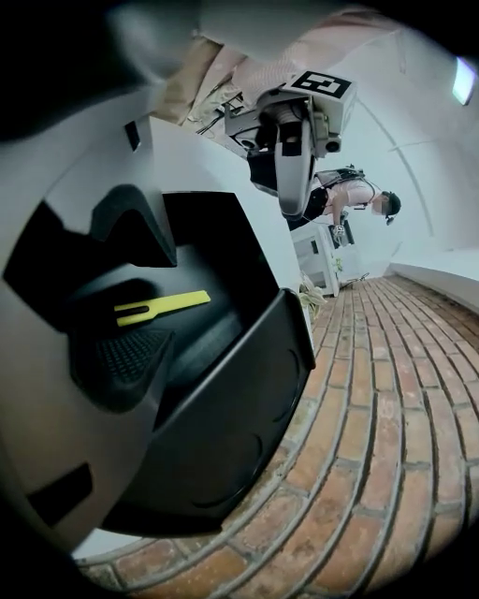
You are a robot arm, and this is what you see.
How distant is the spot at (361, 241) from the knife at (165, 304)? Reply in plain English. Straight line: 211.8 centimetres.
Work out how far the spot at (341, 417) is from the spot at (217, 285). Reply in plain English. roughly 33.2 centimetres
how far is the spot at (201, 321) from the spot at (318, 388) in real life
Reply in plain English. Close to 33.3 centimetres.
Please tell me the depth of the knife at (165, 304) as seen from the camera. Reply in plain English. 11.8 centimetres or so.
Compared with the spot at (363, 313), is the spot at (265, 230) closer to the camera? Yes.
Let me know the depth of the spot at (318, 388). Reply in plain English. It's roughly 28.8 centimetres from the lens.
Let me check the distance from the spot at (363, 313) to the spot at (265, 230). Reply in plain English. They're about 68.2 centimetres apart.
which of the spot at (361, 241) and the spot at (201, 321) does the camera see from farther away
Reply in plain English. The spot at (361, 241), by depth.
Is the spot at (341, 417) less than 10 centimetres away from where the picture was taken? No.
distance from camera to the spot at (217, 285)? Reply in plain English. Approximately 17.1 centimetres.
